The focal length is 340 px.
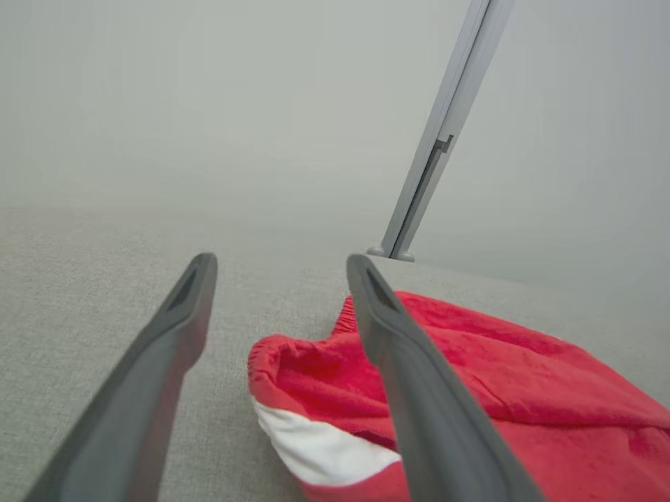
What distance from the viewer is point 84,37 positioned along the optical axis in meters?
0.542

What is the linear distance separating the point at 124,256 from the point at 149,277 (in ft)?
0.159

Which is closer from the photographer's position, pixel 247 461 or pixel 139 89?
pixel 247 461

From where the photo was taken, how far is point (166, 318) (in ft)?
0.237

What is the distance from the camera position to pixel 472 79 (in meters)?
0.648

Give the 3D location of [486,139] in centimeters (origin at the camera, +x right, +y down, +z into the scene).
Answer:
(29.8, -22.1, 70.8)

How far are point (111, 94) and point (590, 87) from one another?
2.981 ft

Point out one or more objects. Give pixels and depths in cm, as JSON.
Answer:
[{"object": "shorts", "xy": [530, 386], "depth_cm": 23.2}]

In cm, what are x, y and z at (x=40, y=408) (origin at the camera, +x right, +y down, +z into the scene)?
(-17.3, 9.4, 18.0)

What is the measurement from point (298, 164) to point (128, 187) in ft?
1.222

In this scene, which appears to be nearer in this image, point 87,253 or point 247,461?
point 247,461

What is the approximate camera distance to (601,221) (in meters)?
0.824

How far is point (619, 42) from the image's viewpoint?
0.639 m

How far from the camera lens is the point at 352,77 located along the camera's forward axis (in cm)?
62.5

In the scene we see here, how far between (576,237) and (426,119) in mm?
462

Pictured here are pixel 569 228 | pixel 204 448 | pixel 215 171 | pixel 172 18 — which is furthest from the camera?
pixel 569 228

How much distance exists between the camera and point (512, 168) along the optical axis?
0.742 metres

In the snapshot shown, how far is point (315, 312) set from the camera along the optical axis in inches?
12.64
